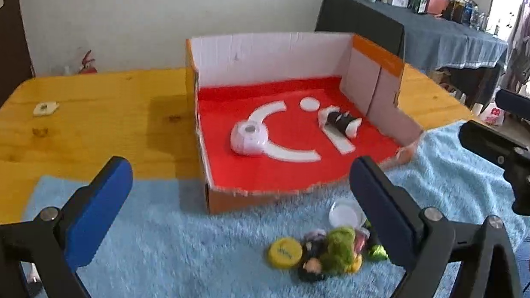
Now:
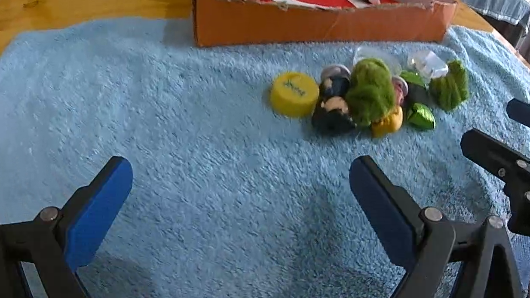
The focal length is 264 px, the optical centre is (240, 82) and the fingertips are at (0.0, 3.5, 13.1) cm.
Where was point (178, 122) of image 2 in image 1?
[208, 281]
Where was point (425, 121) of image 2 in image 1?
[380, 257]
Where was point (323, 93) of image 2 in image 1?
[305, 253]
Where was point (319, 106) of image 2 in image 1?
[302, 266]
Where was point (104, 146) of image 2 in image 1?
out of view
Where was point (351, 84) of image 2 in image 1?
[324, 248]
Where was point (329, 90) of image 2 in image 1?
[309, 251]
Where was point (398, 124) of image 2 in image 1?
[358, 267]
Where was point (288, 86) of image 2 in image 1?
[281, 252]
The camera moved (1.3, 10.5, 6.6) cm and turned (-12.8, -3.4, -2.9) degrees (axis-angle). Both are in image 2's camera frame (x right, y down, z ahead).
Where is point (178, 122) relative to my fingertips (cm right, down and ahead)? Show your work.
Match in image 1: (208, 281)
Lens distortion: too large to triangulate
Depth by eye: about 15.3 cm
Right of the camera = (x - centre x) * depth / focal length = (178 - 240) * 15.3 / 264 = -3.6 cm
Down from the camera = (y - centre y) * depth / focal length = (122 - 82) * 15.3 / 264 = 2.3 cm
From the fingertips = (right, down, depth) - fingertips = (-3.6, 2.3, 15.3) - (0.0, 3.5, 13.1) = (-3.6, -1.2, 2.2) cm
Between the fingers? no
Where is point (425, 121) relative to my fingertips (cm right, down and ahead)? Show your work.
Match in image 1: (380, 257)
Lens distortion: too large to triangulate
Depth by eye: about 15.0 cm
Right of the camera: about 12.9 cm
Down from the camera: about 2.8 cm
From the fingertips = (right, down, depth) - fingertips = (12.9, 2.8, 15.0) - (0.0, 3.5, 13.1) = (12.9, -0.7, 1.9) cm
Between the fingers? no
